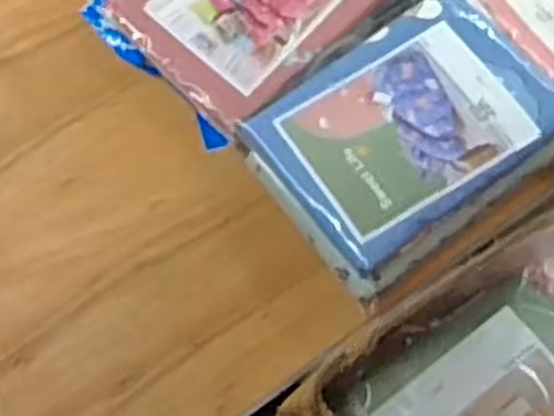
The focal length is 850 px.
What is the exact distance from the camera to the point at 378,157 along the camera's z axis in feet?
3.640

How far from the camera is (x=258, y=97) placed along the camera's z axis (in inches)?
45.47

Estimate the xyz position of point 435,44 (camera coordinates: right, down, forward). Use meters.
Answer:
(0.210, -0.220, 1.155)

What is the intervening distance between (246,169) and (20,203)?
12.55 inches

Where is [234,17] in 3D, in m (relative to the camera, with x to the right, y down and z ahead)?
(-0.060, -0.270, 1.191)

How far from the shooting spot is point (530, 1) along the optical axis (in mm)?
1175

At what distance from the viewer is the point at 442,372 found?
826mm

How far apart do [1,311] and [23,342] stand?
5.3 centimetres

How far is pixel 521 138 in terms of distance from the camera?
111.9cm

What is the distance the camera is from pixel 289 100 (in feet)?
3.774

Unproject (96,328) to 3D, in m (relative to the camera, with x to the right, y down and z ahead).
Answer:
(-0.242, 0.160, 1.136)

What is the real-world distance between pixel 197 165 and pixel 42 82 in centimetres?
26.7

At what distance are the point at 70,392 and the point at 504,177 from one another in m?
0.629

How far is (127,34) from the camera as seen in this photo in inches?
46.95

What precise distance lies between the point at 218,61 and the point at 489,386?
57.5 centimetres

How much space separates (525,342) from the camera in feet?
2.718

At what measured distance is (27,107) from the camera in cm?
120.0

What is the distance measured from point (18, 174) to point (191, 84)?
276mm
